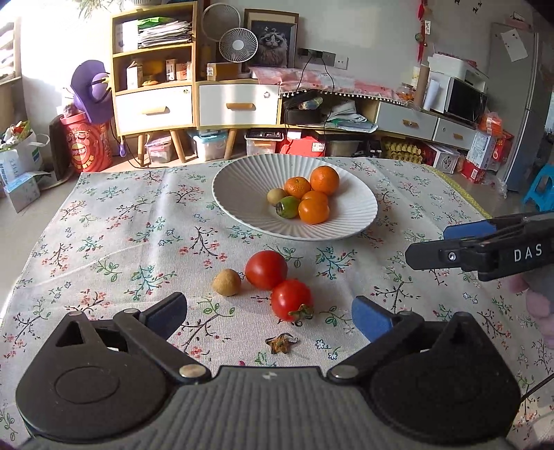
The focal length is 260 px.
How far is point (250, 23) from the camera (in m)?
0.932
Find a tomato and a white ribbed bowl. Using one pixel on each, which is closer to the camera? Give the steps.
Tomato: pixel (266, 269), depth ≈ 22.2 cm
White ribbed bowl: pixel (241, 186), depth ≈ 32.6 cm
Comparison: 22.2 < 32.6
Closer to the camera: tomato
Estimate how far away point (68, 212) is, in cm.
30.2
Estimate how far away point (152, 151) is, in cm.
109.0
